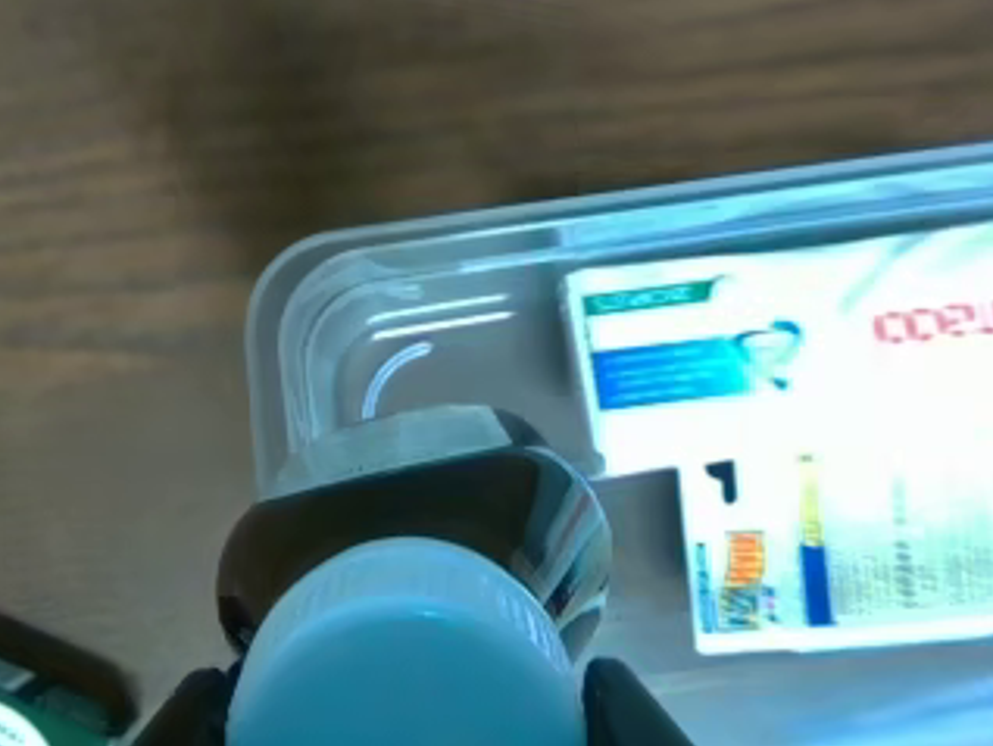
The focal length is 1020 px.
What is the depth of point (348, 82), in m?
0.31
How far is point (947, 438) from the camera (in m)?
0.26
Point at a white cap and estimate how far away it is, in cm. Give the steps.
Position in the image: (407, 706)
Edges: (229, 728), (582, 728)
Apparent size = 582 − 229 = 353 px
True size ≈ 2.7 cm
Depth = focal length × true size / apparent size = 1020 × 2.7 / 353 = 7.8 cm
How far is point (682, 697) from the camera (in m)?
0.29
